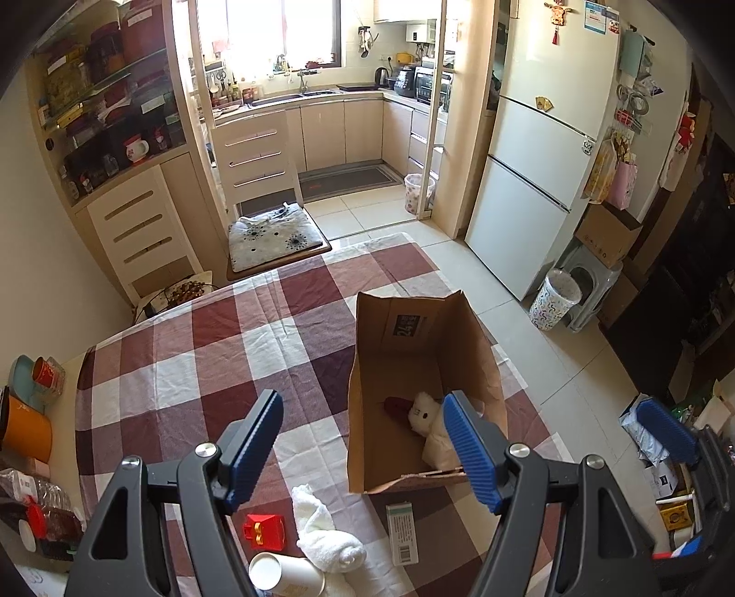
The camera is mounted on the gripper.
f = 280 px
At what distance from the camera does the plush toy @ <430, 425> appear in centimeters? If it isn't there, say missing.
About 35.2 cm from the camera.

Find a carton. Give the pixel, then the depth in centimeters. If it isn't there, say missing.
<403, 533>, 28.3 cm

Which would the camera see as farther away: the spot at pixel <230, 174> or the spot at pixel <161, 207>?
The spot at pixel <230, 174>.

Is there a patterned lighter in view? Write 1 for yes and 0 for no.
0

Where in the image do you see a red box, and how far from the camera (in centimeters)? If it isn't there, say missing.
<264, 532>, 26.4 cm

